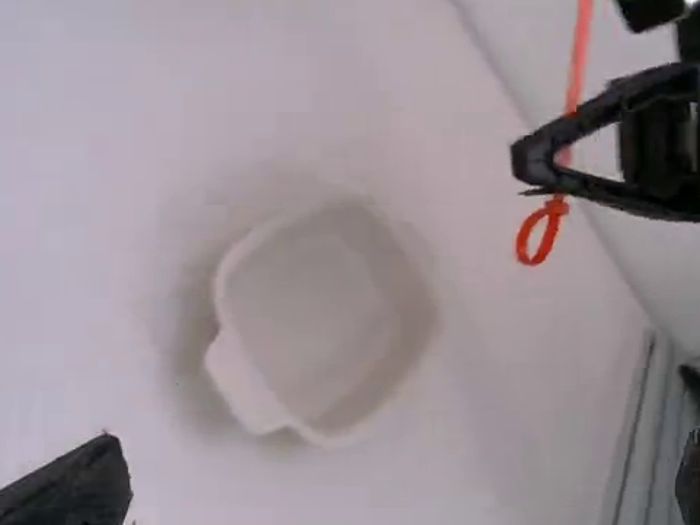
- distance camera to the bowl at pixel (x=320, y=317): 0.42 m
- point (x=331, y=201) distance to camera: 0.43 m
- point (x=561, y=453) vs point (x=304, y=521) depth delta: 0.21 m
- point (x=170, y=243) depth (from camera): 0.37 m
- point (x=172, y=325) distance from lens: 0.35 m
